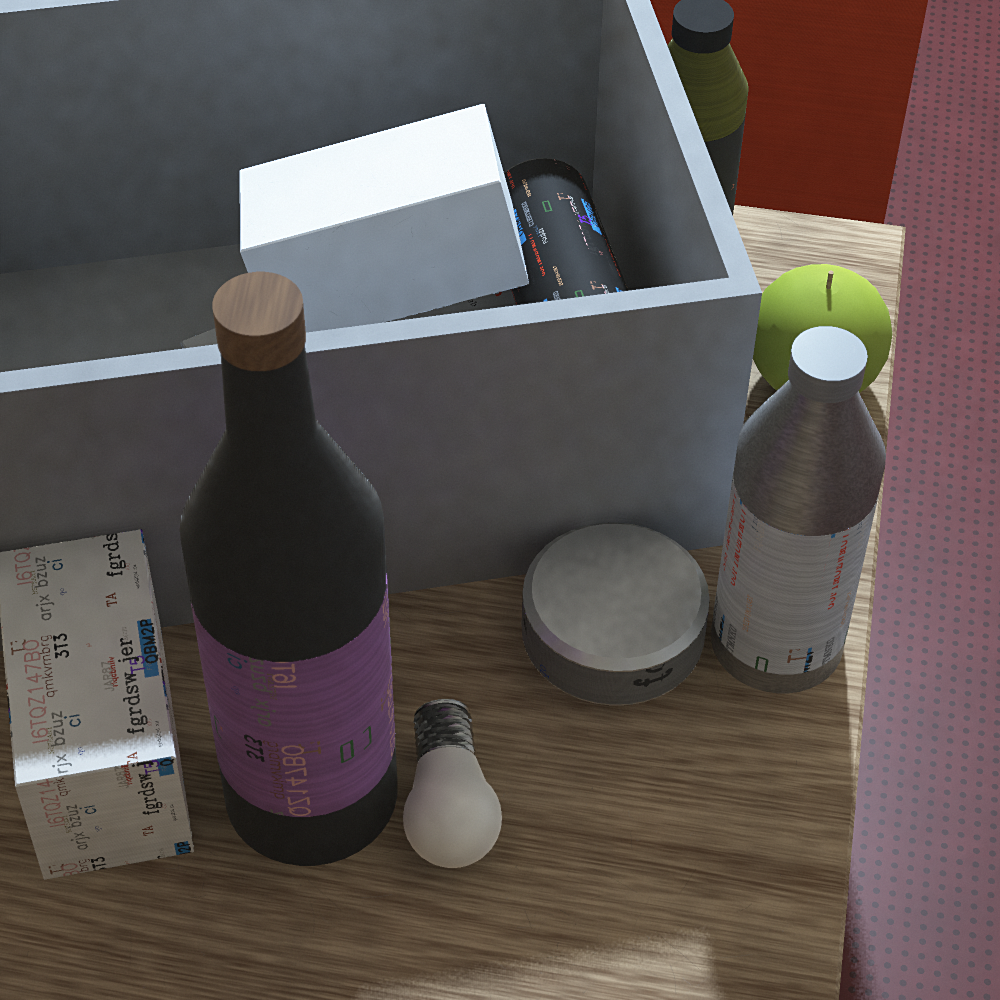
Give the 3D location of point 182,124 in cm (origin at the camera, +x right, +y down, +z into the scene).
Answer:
(-16.2, -19.2, 108.5)

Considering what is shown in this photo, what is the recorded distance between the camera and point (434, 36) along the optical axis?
1.073 m

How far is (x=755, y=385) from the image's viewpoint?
3.592 ft

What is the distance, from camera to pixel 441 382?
0.901 m

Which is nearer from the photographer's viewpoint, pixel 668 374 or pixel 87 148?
pixel 668 374

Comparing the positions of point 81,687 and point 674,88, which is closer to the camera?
point 81,687

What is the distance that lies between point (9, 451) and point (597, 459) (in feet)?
0.851

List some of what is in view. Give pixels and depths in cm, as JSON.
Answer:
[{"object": "bottle", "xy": [289, 598], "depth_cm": 76.8}]

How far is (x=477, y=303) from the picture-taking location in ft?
3.520

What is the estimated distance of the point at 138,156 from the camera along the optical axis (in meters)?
1.096

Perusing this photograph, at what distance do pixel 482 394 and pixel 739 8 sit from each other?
0.671 metres

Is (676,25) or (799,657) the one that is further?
(676,25)

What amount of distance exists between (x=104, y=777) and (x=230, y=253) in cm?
38.2

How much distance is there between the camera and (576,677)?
95.2cm

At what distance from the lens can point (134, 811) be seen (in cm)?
88.1

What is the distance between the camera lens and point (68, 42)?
3.392ft

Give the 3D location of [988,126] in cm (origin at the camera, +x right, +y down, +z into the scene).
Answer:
(57.6, -44.1, 250.8)

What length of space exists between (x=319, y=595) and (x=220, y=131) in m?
0.400
